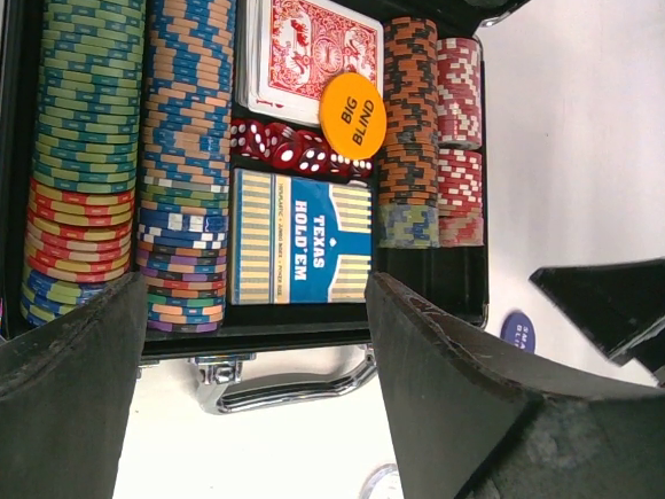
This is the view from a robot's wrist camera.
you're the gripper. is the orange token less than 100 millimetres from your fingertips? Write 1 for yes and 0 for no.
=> 0
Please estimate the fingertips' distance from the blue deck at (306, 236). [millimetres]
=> 112 millimetres
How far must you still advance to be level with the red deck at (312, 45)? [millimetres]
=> 161 millimetres
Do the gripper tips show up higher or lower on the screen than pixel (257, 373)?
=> Higher
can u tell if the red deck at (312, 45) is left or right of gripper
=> Right
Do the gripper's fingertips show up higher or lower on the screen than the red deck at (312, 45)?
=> Lower
